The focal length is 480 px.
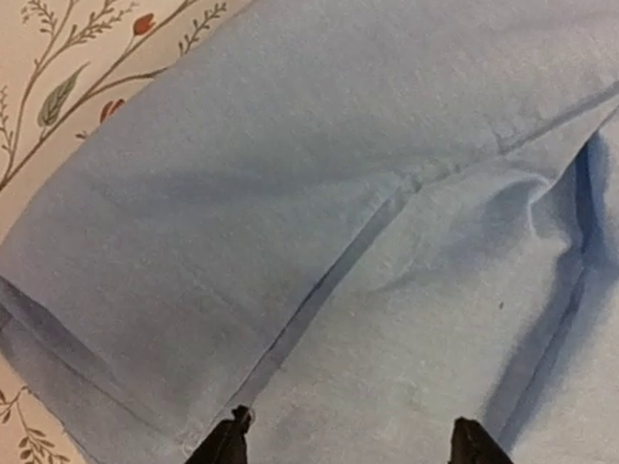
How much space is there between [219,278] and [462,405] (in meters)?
0.101

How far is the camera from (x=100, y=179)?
5.41 inches

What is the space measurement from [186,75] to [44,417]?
0.452 ft

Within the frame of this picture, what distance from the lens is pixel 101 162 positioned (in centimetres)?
13.6

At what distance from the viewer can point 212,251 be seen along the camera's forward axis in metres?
0.157

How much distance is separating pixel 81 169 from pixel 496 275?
150mm

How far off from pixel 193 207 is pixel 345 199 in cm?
5.0

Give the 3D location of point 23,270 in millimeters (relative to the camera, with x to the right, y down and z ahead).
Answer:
(-91, 13, 136)

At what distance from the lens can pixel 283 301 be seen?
0.163 metres

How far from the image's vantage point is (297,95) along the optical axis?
14.2 centimetres

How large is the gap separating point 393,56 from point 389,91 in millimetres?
12

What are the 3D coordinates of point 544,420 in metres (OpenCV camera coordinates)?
(0.093, 0.078, 0.170)

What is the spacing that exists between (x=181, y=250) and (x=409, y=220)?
7.9 centimetres

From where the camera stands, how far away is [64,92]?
174mm

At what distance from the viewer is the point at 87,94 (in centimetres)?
17.5

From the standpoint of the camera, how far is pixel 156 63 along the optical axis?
177 millimetres

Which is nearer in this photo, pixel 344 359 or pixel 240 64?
pixel 240 64

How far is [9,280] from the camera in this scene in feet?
0.448

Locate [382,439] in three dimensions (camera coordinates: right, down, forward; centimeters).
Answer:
(2.6, 7.7, 16.6)

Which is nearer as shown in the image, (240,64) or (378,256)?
(240,64)

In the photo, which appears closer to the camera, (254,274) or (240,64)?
(240,64)
